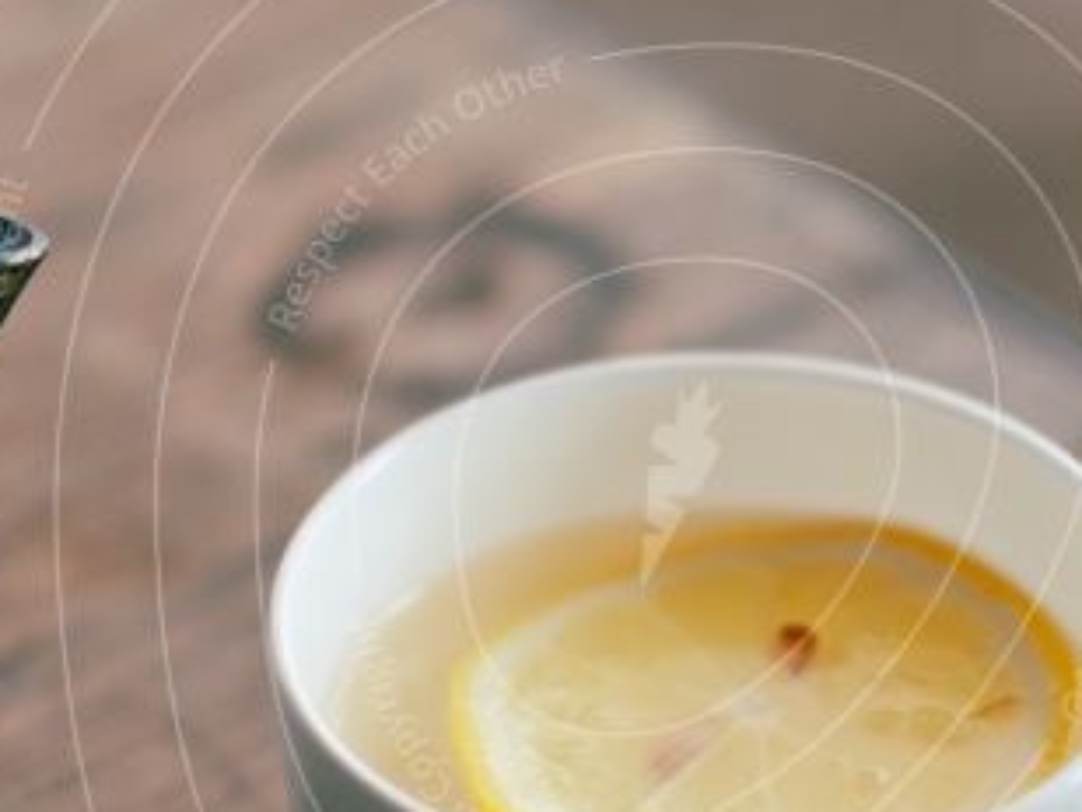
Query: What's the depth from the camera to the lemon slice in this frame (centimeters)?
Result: Estimated at 49.9 cm.
